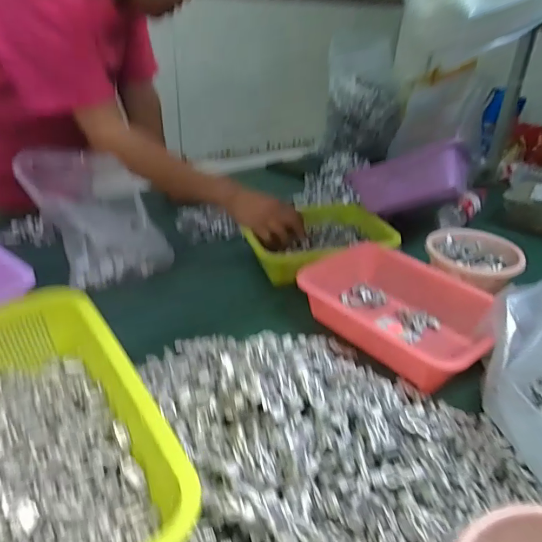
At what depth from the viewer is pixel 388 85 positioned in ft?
3.964

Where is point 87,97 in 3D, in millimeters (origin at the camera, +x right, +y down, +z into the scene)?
(-302, -286, 708)

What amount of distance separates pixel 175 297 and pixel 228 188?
205mm

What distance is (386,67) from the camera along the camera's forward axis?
1.172 m

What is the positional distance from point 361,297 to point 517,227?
1.621ft

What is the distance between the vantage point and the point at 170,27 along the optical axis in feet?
5.760

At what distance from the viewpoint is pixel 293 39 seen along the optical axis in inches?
70.51

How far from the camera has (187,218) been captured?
91.5cm

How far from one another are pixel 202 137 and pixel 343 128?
3.376ft

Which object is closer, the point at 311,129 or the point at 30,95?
the point at 30,95

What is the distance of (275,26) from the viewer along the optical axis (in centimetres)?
177.3

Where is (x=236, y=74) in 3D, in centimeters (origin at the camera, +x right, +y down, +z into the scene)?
(-15.5, -88.5, 194.6)

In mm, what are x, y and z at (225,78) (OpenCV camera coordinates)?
(-204, -870, 1950)

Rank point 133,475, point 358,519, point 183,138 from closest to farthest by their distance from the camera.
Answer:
point 133,475 → point 358,519 → point 183,138

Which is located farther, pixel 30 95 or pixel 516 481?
pixel 30 95

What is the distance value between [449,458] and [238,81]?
1884 mm

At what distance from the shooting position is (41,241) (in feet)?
2.763

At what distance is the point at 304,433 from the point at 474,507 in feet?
0.554

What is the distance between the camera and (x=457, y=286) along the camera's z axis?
653mm

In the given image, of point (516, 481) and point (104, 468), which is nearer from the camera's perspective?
point (104, 468)

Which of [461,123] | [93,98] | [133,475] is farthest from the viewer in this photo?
[461,123]

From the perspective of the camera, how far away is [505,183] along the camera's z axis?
3.881 ft

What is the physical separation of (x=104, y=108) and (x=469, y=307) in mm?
660
